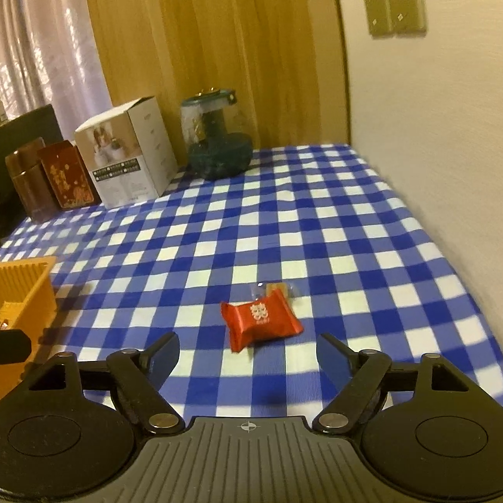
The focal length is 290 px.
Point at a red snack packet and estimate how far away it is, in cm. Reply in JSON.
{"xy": [264, 318], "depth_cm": 24.5}
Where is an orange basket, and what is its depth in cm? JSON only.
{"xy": [19, 287], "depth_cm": 34.6}
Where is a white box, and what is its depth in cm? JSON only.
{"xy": [125, 147], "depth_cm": 45.6}
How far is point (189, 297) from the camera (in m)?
0.32
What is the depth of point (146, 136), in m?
0.47
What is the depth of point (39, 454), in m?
0.04
